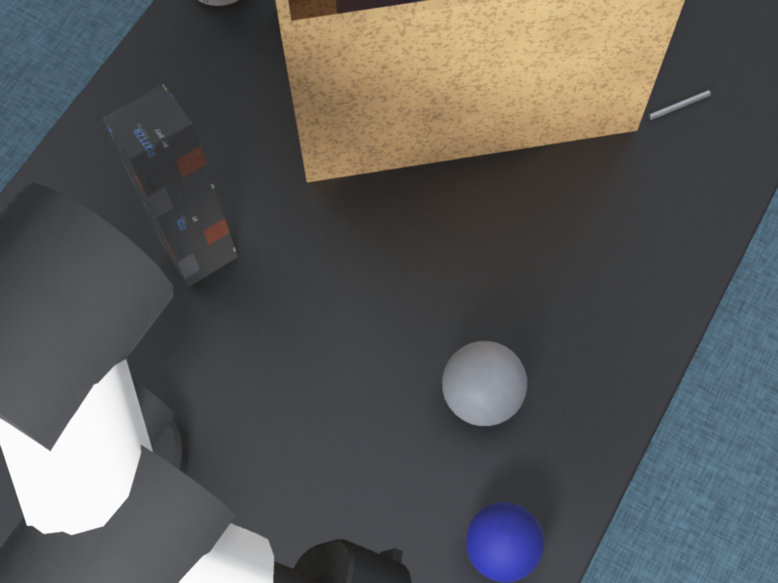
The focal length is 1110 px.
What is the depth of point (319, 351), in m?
0.921
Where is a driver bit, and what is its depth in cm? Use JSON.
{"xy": [679, 104], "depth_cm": 100.2}
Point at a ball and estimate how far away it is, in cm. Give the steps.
Position in the image: (485, 383)
Edge pixels: (442, 383), (527, 383)
Size in the image = 527 - 442 = 85 px
Physical size ~ 6.5 cm
Distance = focal length * physical size / size in the image = 1110 * 6.5 / 85 = 84.9 cm
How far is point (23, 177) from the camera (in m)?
0.989
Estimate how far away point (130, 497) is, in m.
0.475
